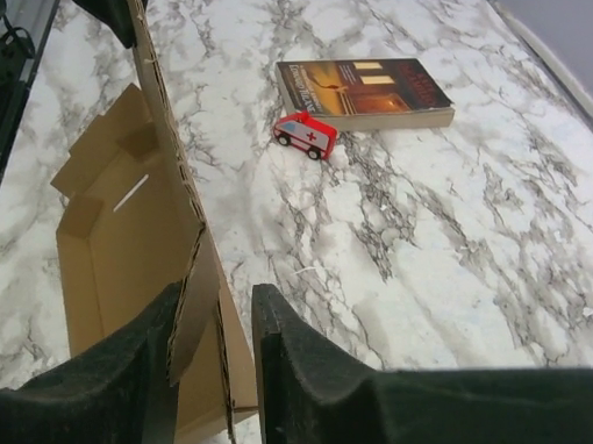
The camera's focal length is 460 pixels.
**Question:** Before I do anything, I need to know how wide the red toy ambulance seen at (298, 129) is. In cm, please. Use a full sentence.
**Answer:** The real-world width of the red toy ambulance seen at (298, 129) is close to 3.7 centimeters.

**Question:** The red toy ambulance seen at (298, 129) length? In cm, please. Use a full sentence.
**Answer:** The longest side of the red toy ambulance seen at (298, 129) is approximately 6.6 centimeters.

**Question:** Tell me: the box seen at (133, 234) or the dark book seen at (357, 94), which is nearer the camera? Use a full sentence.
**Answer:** Depth-wise, of the box seen at (133, 234) and the dark book seen at (357, 94), the nearer is the box.

